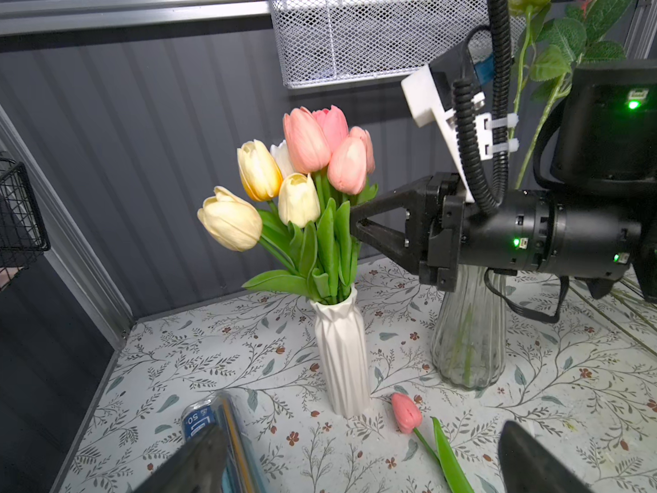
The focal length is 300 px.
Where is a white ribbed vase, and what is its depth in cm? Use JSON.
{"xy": [341, 351], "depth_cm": 33.2}
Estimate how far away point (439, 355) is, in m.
0.412
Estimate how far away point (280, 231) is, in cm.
25.9
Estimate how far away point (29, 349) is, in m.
0.427
